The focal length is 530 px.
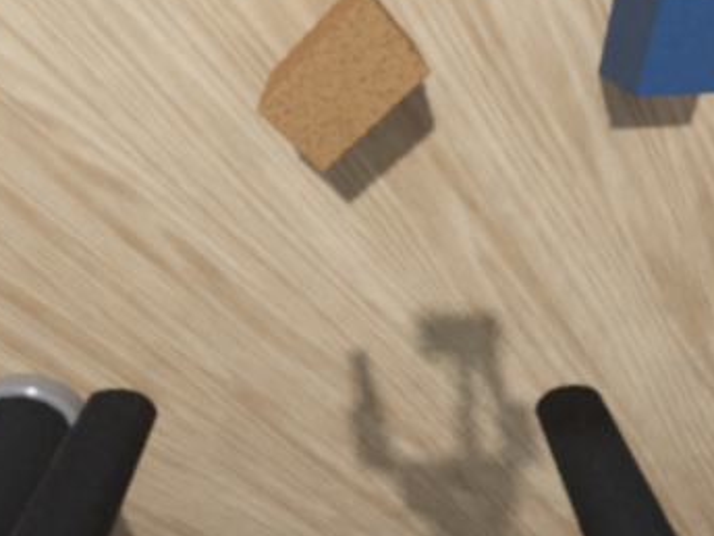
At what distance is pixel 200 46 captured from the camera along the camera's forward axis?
0.333 metres

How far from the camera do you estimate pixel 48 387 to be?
479 mm

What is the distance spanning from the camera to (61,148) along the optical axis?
0.367m

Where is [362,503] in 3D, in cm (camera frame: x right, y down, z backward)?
(0.7, 27.7, -61.9)

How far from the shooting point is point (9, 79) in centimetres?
34.1

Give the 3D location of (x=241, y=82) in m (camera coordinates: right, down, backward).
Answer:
(-0.074, -0.121, -0.346)

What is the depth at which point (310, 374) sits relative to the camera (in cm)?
49.8

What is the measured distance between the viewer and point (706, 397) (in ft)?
1.763

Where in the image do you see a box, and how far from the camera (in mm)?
(341, 77), 266 mm

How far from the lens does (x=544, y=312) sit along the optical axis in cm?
46.5

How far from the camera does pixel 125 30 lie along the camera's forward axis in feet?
1.072

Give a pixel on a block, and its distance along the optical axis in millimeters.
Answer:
[677,34], 285 millimeters
